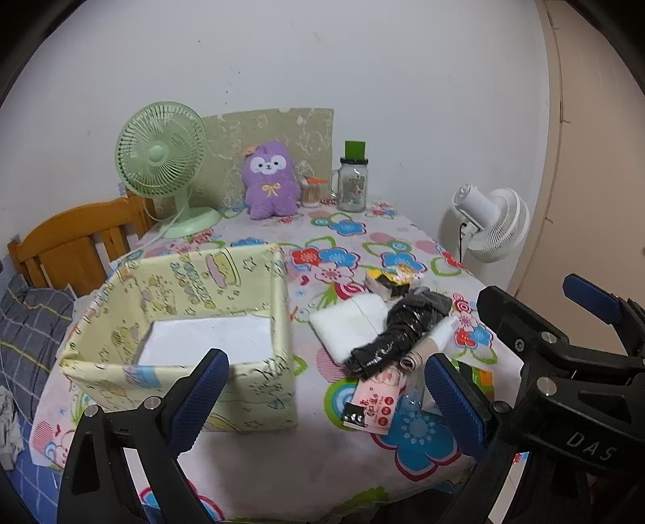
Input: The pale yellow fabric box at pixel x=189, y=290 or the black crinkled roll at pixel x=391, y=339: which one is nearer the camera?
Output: The black crinkled roll
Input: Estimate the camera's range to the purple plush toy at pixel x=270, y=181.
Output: 55.3 centimetres
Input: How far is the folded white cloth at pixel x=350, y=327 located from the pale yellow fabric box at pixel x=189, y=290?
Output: 18.3 centimetres
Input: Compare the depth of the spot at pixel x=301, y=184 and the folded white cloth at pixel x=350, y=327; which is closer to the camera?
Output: The folded white cloth at pixel x=350, y=327
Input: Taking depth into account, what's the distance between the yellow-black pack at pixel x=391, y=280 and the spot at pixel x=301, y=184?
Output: 42.2 centimetres
